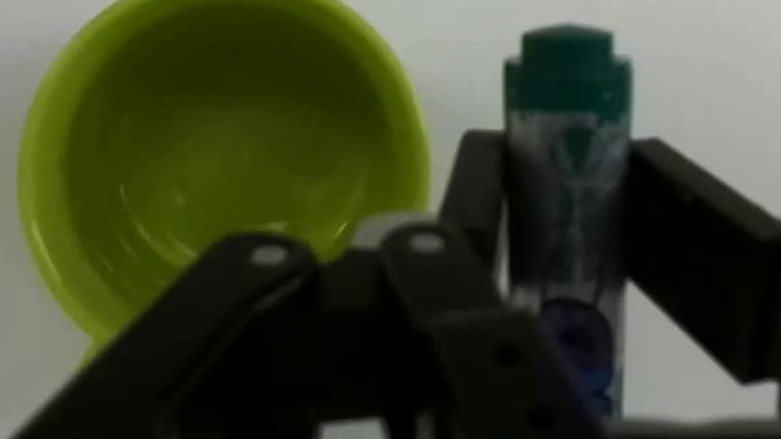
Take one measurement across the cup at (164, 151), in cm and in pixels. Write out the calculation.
Real size: about 8.3 cm
Edges: (19, 212), (395, 56)
Size in pixels = sqrt((395 - 19)^2 + (212 - 56)^2) = 407 px
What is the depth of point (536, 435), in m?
0.09
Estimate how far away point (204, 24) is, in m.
0.24
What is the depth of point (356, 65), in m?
0.24
